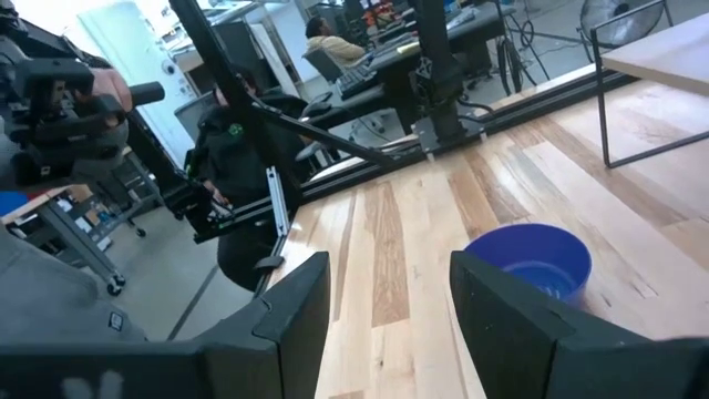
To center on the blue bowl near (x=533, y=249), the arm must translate right.
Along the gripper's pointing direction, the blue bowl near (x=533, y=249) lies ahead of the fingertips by 23 centimetres.
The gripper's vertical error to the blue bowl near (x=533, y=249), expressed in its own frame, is 12 centimetres down.
